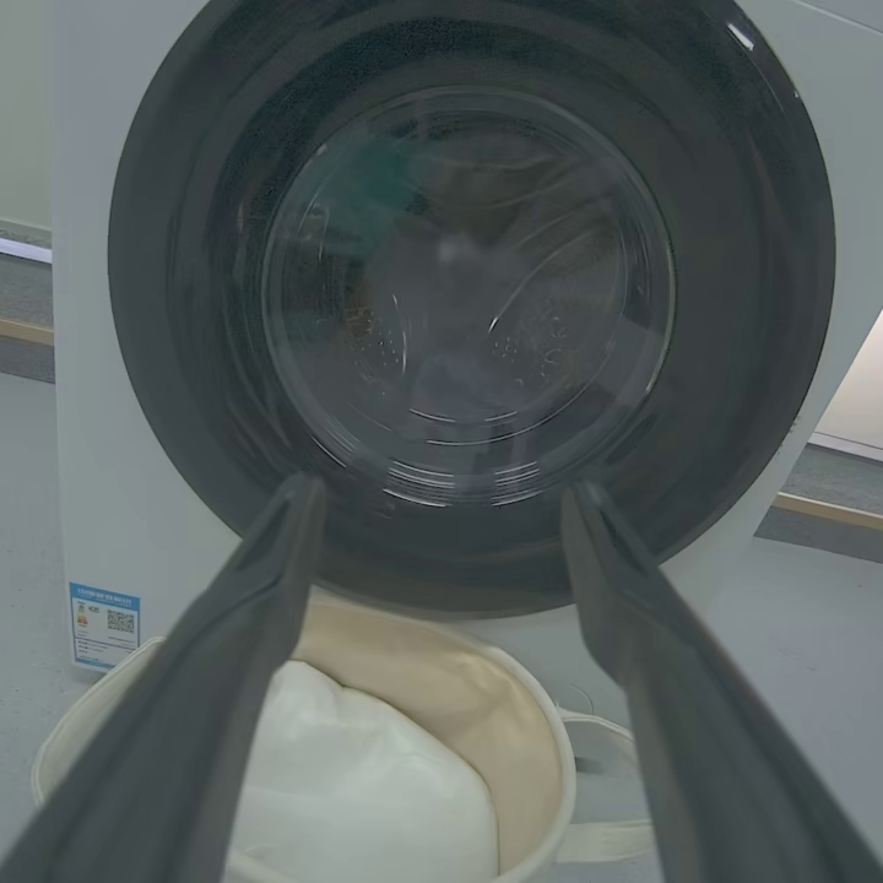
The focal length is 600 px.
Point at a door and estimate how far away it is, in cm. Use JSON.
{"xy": [756, 307], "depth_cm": 40.2}
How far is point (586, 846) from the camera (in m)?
0.41
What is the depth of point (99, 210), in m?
0.38
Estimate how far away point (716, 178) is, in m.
0.38
